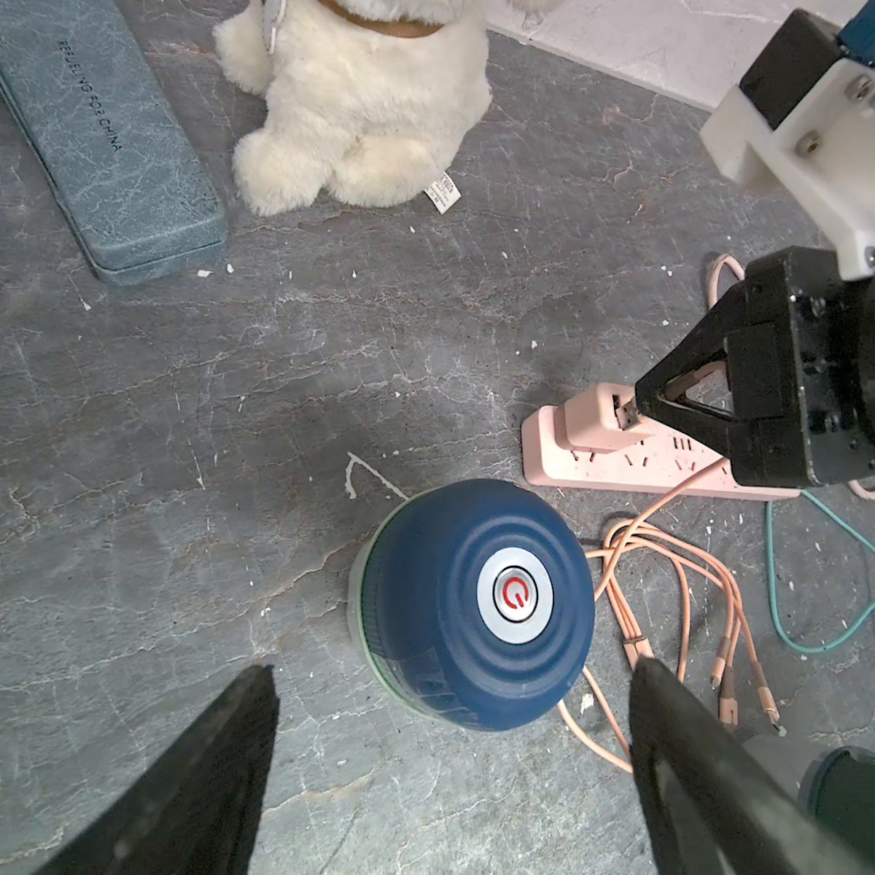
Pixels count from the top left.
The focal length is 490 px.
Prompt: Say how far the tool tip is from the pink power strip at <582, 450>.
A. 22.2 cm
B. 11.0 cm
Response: A

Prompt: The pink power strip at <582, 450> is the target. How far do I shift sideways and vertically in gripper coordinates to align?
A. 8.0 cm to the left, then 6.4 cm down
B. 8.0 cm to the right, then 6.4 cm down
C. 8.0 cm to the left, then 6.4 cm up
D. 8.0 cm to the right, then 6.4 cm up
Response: B

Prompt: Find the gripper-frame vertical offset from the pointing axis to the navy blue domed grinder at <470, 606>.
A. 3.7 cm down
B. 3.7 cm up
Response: A

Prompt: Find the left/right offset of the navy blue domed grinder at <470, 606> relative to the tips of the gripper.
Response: 0.6 cm to the right

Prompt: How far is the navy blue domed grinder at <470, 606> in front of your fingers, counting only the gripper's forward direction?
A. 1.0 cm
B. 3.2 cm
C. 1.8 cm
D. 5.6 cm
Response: D

